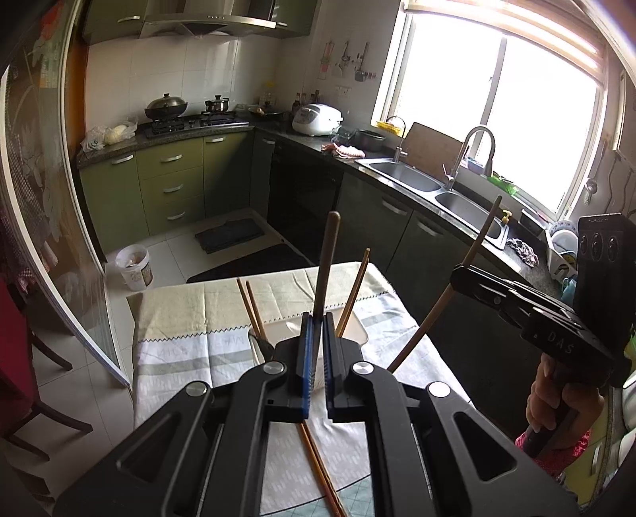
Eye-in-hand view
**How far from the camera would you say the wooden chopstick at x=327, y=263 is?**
about 0.120 metres

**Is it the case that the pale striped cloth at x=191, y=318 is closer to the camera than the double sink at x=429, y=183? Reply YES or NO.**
YES

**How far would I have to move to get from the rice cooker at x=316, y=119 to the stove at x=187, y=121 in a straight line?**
about 0.952 metres

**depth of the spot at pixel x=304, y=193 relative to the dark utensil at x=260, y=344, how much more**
about 1.138 metres

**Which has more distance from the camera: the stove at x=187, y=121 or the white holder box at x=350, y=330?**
the stove

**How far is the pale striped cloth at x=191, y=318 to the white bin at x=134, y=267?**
about 1.064 metres

